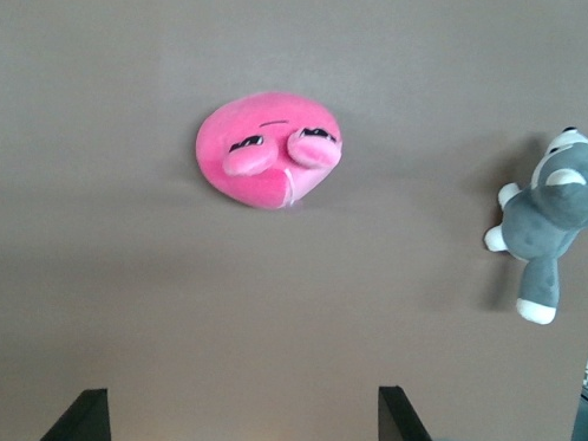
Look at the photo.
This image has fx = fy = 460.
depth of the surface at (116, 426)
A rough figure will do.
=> Somewhere near 72 cm.
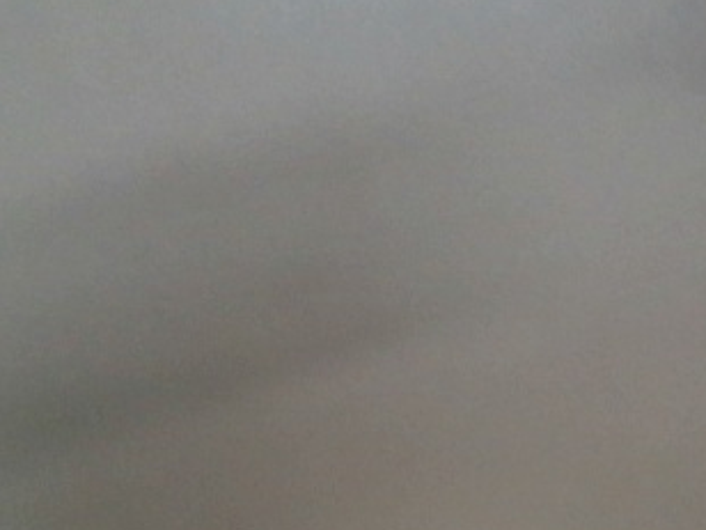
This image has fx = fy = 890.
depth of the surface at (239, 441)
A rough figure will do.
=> Somewhere near 65 cm.
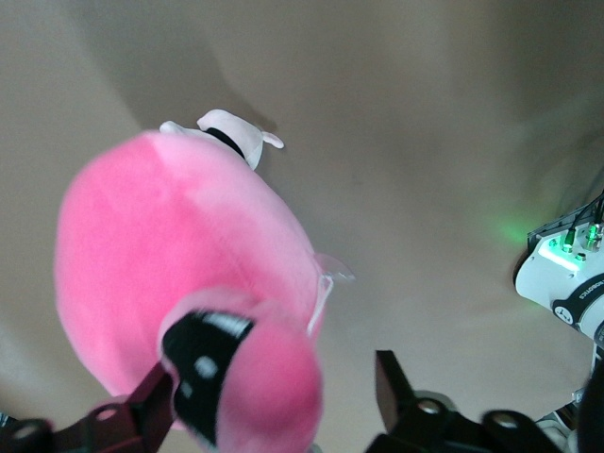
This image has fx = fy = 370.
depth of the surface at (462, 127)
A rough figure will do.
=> Somewhere near 58 cm.
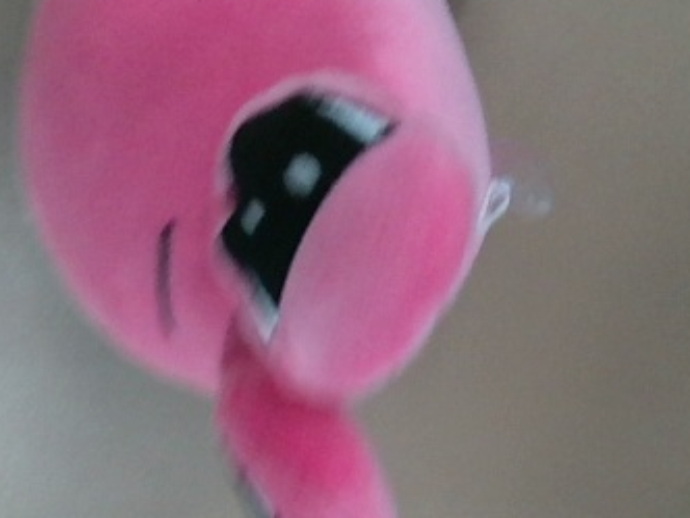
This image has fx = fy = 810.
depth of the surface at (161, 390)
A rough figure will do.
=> Somewhere near 41 cm.
